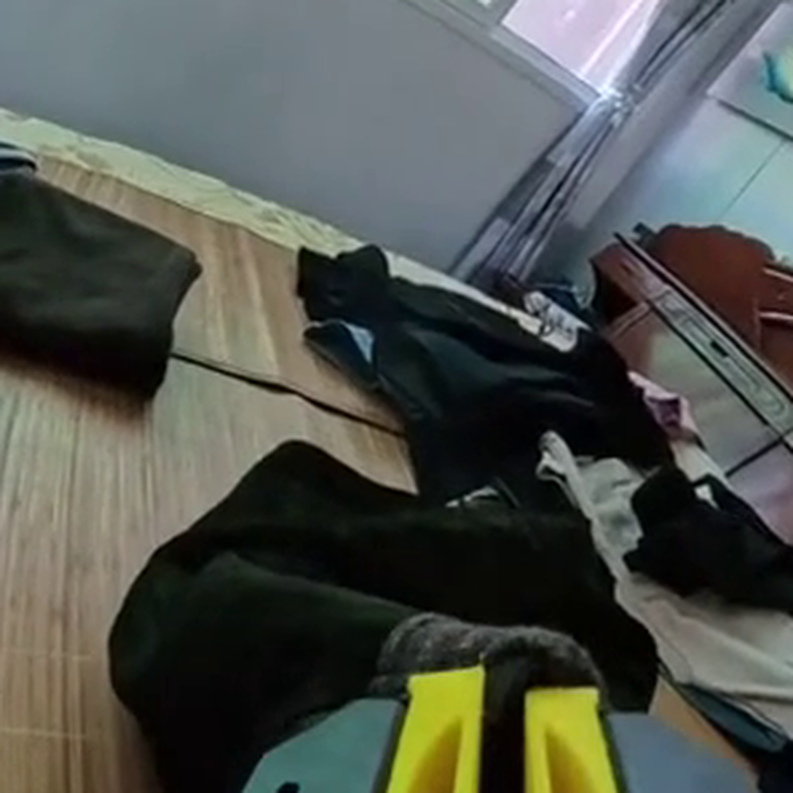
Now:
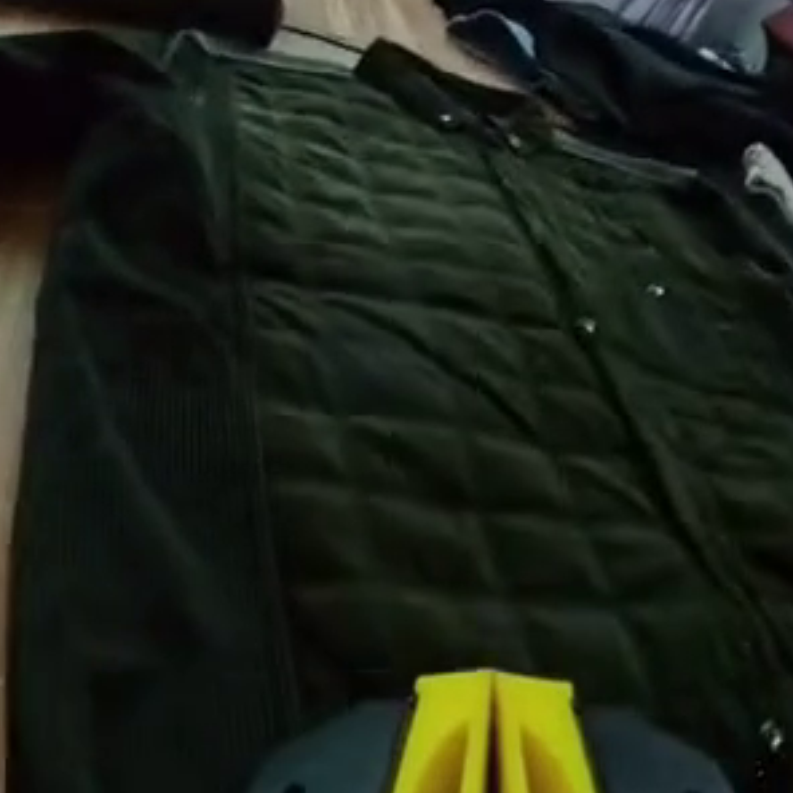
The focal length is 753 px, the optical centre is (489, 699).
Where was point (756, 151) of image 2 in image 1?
[549, 438]
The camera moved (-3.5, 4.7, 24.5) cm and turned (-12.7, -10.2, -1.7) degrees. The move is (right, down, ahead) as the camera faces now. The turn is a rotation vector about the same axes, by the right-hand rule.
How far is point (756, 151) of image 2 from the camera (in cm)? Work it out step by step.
In image 1: (549, 438)
Lens distortion: too large to triangulate
Depth by eye ≈ 81.9 cm
